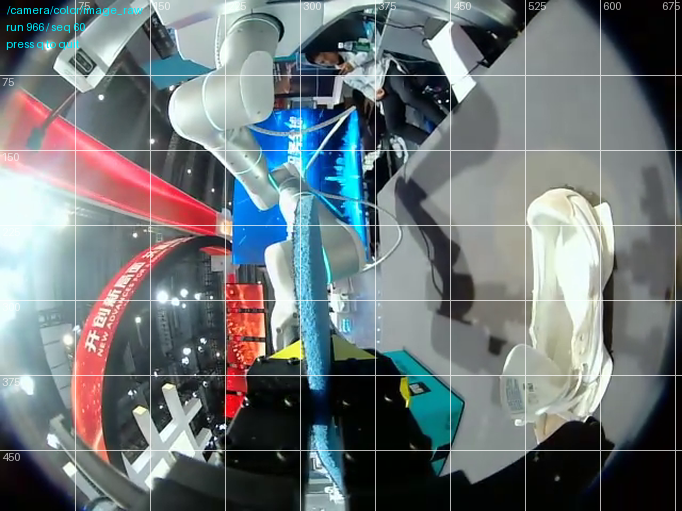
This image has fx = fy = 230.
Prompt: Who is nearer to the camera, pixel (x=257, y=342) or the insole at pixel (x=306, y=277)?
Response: insole at pixel (x=306, y=277)

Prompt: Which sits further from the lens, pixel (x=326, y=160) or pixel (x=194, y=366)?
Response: pixel (x=194, y=366)

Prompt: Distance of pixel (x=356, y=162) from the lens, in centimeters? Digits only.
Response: 237

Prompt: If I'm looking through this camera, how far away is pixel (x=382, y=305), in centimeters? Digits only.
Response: 95

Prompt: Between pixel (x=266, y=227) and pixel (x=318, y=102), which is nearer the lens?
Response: pixel (x=266, y=227)

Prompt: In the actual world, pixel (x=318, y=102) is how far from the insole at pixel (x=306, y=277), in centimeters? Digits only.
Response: 597

